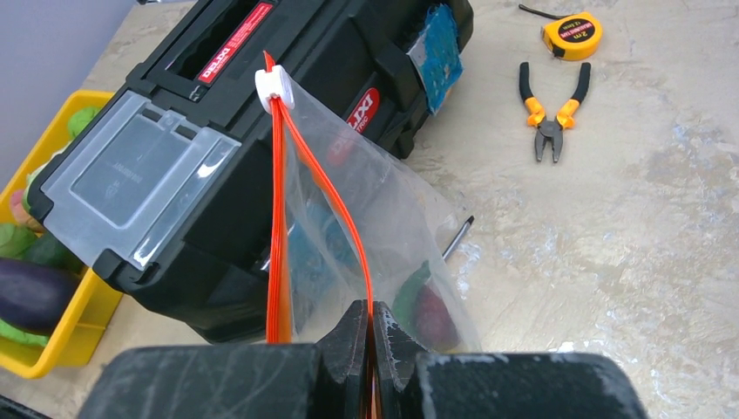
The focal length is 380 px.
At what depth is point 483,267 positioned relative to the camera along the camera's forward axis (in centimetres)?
38.5

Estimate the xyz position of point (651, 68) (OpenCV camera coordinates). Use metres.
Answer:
(0.314, -0.166, 0.426)

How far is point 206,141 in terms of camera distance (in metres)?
0.26

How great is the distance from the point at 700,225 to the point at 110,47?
38.75 inches

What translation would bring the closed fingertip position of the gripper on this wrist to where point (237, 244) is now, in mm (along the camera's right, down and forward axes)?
(-96, -15, 120)

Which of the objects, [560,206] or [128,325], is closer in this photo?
[560,206]

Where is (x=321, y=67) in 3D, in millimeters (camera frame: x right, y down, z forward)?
(-40, -108, 277)

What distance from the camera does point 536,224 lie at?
38.9 cm

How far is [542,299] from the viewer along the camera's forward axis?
1.176 feet

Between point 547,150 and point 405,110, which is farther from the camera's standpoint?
point 547,150

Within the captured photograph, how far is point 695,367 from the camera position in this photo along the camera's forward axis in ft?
1.01

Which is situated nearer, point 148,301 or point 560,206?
point 148,301

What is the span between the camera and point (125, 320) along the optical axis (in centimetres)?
46.9

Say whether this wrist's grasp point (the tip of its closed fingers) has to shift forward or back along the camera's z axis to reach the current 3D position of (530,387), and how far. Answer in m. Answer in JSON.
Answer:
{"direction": "back", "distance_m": 0.114}

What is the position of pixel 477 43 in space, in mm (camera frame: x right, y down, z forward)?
(137, -230, 506)

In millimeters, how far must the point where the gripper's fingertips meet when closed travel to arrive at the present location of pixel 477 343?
242

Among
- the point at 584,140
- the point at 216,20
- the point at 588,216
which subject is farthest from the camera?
the point at 584,140

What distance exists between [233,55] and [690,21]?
510 mm

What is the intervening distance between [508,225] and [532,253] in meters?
0.04

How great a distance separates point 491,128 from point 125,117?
1.212 feet

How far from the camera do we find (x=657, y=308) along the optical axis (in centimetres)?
33.1

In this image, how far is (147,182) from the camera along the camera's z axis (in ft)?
0.85

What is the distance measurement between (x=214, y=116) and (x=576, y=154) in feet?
1.18

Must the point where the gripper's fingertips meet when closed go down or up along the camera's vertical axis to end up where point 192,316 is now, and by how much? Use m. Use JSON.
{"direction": "down", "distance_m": 0.034}

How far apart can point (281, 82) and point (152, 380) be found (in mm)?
109

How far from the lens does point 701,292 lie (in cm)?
32.7

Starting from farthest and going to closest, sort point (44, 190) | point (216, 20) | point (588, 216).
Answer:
point (588, 216), point (216, 20), point (44, 190)
